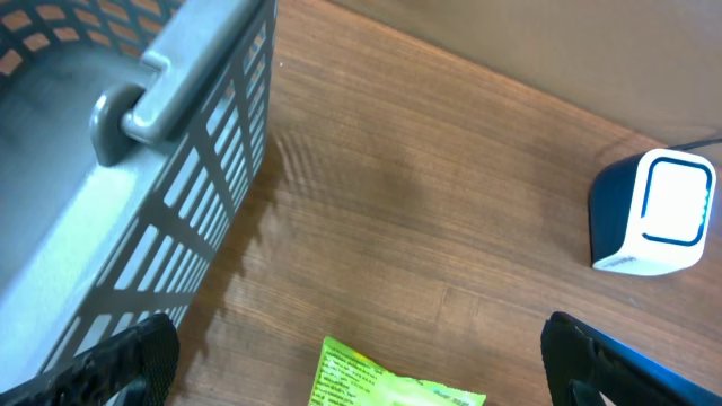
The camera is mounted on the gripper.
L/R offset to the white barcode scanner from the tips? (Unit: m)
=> 0.285 meters to the right
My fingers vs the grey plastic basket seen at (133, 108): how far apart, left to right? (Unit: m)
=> 0.073 meters to the left
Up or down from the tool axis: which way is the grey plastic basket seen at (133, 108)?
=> up
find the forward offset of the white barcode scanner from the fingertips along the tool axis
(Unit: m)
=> 0.257 meters
